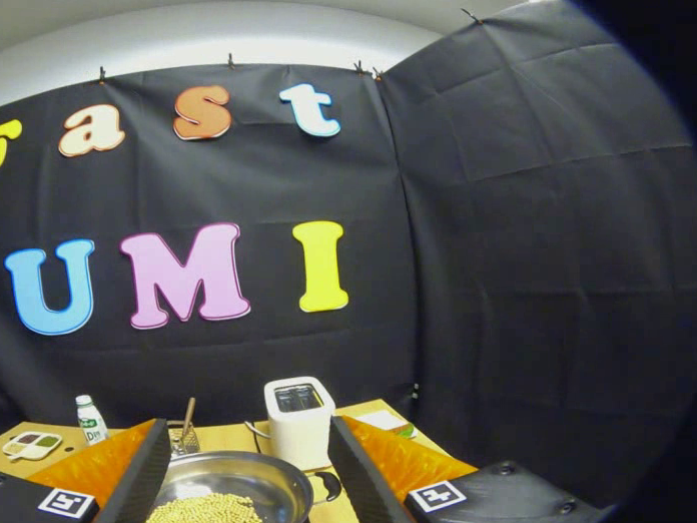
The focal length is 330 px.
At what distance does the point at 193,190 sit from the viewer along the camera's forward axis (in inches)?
35.44

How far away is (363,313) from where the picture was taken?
106.7 centimetres

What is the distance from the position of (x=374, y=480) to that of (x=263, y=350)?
919 mm

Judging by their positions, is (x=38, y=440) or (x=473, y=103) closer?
(x=38, y=440)

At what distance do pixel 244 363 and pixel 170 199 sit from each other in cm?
62.9

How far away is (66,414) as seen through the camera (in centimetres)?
62.0

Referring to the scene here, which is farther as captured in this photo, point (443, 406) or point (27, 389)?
point (443, 406)

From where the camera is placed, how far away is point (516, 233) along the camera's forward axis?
2.812 feet

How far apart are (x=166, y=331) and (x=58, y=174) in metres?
0.73

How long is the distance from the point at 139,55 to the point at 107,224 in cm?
91.3

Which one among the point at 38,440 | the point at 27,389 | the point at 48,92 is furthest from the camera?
the point at 48,92

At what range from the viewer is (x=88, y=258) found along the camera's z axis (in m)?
0.74

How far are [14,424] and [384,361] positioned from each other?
1356 millimetres

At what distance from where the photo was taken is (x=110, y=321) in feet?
2.47

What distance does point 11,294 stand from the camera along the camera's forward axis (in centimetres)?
59.4

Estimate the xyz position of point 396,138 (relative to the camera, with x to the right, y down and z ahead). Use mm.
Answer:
(223, -550, 1215)

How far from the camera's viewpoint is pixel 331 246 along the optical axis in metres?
1.05

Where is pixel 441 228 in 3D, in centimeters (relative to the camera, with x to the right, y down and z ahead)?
(32.6, -12.6, 108.0)

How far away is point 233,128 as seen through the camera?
0.98 metres

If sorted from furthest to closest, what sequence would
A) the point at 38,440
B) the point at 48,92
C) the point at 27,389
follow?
the point at 48,92
the point at 27,389
the point at 38,440

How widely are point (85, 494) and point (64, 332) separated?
1.01m

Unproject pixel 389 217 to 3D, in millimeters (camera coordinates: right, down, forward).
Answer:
(152, -175, 1152)
